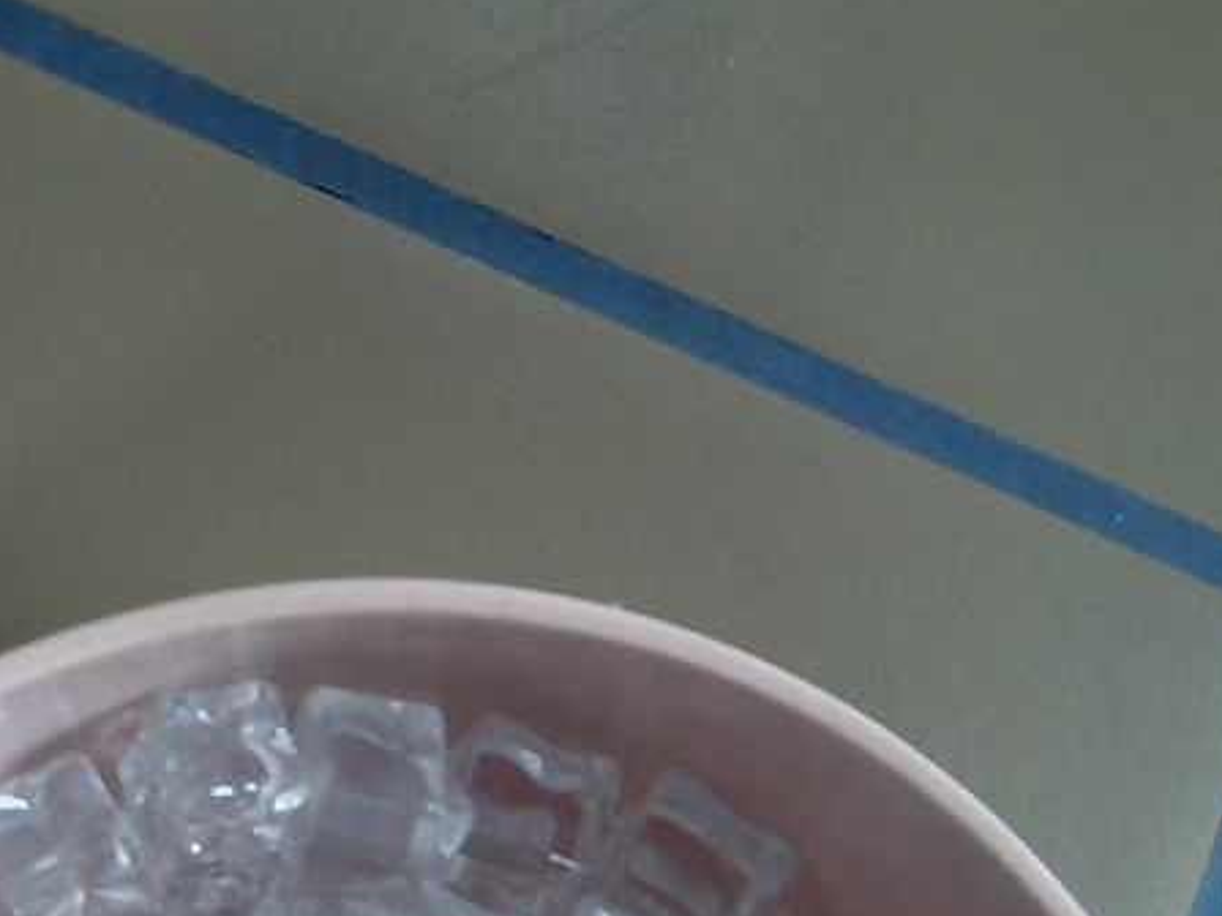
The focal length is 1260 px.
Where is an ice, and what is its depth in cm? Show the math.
Pixel: (541, 800)
Edge pixels: (485, 906), (548, 746)
Size in the image = √((548 - 485)² + (906 - 746)²) = 172 px
Real size ≈ 2.5 cm
Distance = focal length × real size / size in the image = 1260 × 2.5 / 172 = 18.3 cm
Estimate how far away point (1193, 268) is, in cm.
24.9
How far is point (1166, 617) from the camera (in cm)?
24.6
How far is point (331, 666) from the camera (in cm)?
16.6
